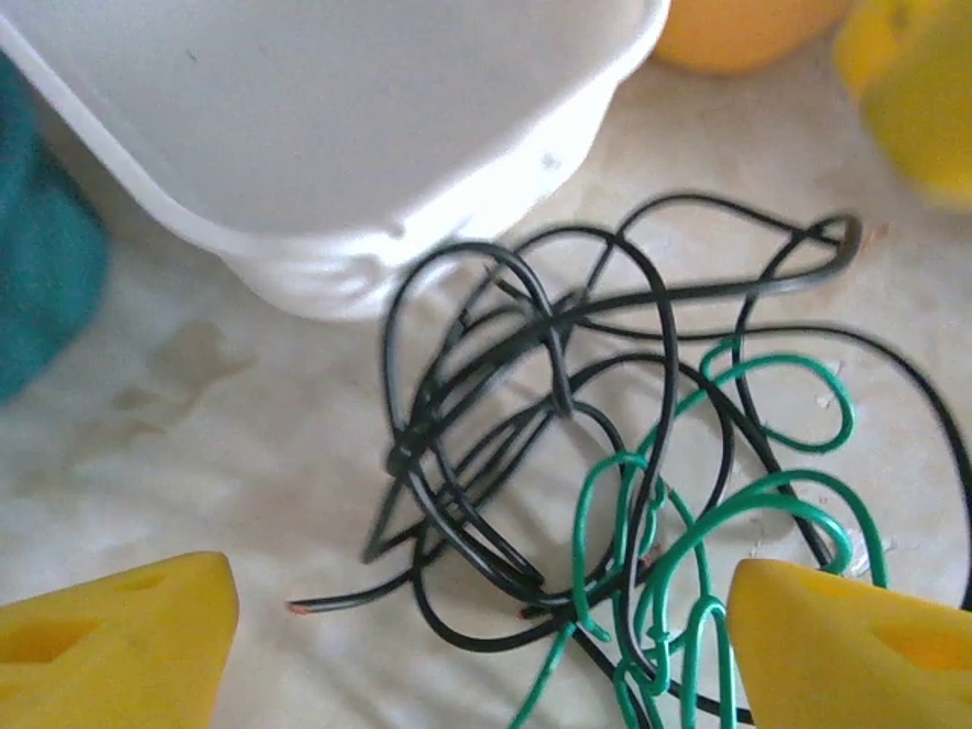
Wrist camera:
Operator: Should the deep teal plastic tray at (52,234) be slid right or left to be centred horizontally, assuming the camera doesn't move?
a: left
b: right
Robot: b
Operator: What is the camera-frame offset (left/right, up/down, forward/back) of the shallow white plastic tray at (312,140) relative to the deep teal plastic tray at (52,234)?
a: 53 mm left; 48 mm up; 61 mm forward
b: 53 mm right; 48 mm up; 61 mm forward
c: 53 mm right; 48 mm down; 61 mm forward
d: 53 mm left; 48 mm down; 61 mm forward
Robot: b
